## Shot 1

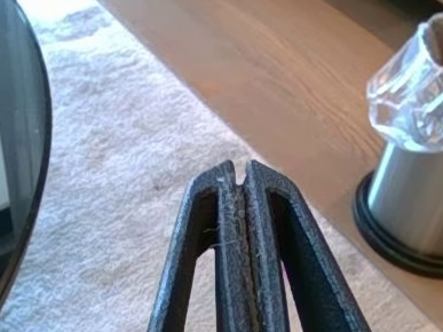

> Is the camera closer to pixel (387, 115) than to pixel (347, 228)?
yes
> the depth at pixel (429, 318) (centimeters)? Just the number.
101.7
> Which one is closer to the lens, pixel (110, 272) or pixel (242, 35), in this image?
pixel (110, 272)
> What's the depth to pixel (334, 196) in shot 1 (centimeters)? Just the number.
117.9
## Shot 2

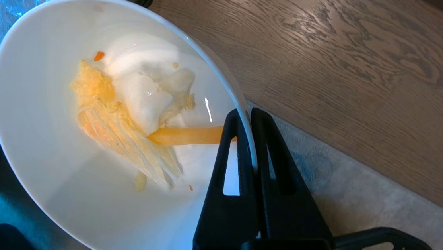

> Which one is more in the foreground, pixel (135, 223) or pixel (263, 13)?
pixel (135, 223)
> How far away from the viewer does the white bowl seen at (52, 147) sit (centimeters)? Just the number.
13.4
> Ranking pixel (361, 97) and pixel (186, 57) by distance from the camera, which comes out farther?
pixel (361, 97)
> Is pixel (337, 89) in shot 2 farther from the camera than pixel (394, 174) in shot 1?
no
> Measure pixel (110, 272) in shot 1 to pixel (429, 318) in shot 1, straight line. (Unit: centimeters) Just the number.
43.5
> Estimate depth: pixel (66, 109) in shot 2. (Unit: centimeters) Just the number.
13.8
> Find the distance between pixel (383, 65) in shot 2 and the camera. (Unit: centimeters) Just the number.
66.4
